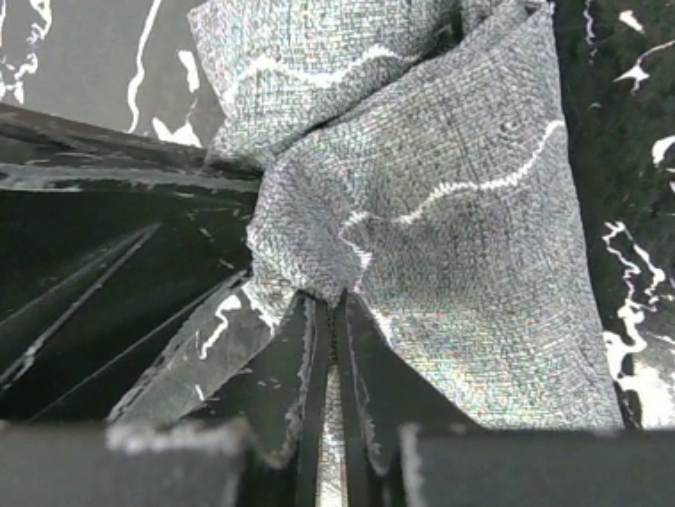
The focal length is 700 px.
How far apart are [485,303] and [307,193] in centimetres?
4.3

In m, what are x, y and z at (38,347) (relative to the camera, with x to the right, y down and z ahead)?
(-0.051, 0.016, 0.120)

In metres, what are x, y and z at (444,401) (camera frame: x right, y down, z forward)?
(0.013, 0.018, 0.088)

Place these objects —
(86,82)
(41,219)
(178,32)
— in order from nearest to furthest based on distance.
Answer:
(41,219)
(178,32)
(86,82)

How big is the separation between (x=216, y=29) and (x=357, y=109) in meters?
0.034

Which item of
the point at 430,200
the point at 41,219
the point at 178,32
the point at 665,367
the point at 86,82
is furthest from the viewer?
the point at 86,82

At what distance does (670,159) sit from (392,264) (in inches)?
2.41

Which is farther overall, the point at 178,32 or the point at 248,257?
the point at 178,32

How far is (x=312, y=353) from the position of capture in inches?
4.15

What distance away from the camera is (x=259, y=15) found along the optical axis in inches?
5.10

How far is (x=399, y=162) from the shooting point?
130mm

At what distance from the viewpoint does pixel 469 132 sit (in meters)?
0.128

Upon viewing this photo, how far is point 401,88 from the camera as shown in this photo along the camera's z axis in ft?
0.410

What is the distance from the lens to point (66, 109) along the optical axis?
0.219 metres

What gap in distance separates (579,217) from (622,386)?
0.040 meters

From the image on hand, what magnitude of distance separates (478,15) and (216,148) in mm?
58

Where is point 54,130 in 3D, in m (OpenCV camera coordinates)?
(-0.050, -0.022, 0.122)

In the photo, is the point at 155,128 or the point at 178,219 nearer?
the point at 178,219

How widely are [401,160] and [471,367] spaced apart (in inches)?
1.84

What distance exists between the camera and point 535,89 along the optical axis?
13.0cm

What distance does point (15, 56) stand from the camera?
0.224m

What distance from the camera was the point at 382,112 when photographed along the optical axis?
0.126m

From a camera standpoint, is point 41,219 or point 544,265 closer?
point 41,219
